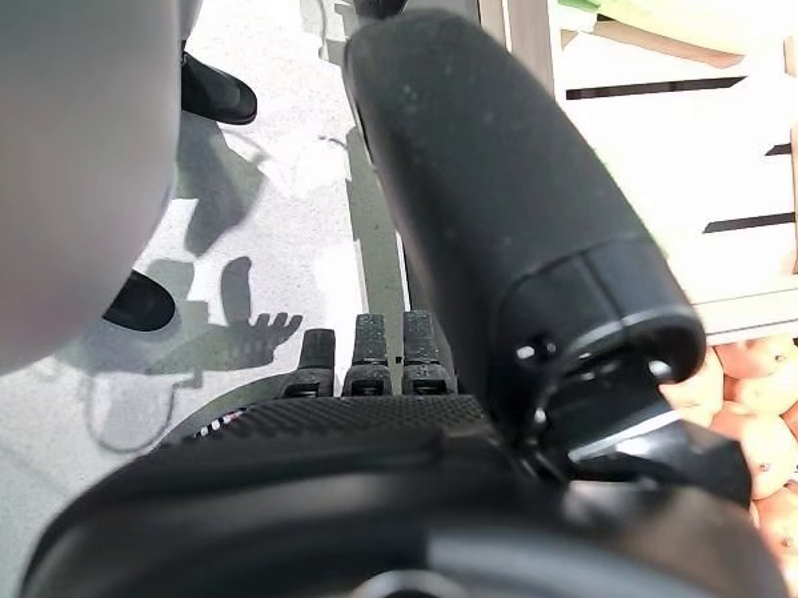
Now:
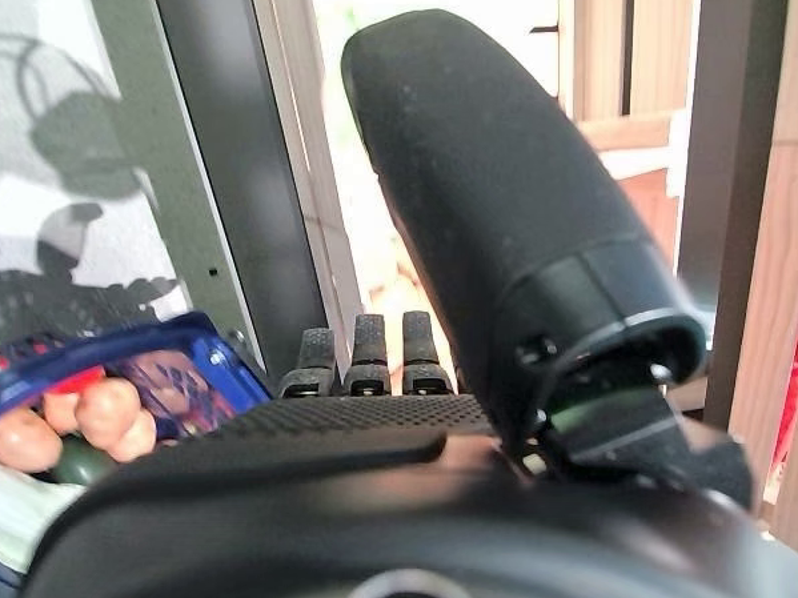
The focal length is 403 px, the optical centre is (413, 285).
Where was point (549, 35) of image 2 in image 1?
[787, 160]
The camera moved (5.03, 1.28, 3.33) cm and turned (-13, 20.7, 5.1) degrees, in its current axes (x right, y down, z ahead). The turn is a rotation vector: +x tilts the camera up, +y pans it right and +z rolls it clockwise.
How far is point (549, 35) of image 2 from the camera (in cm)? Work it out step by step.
In image 1: (787, 160)
Lens distortion: small
Without the rotation = (787, 160) rotated by (13, -20.7, -5.1) degrees = (585, 67)
Parallax in x = 585 - 549 = 36 px
Pixels from centre = 585 - 413 = 172 px
Depth = (focal length * move right - pixels from centre * move ahead) / parallax = (403 * 5.03 - 172 * 3.33) / 36 = (2027.09 - 572.76) / 36 = 1454.33 / 36 = 40.4 cm
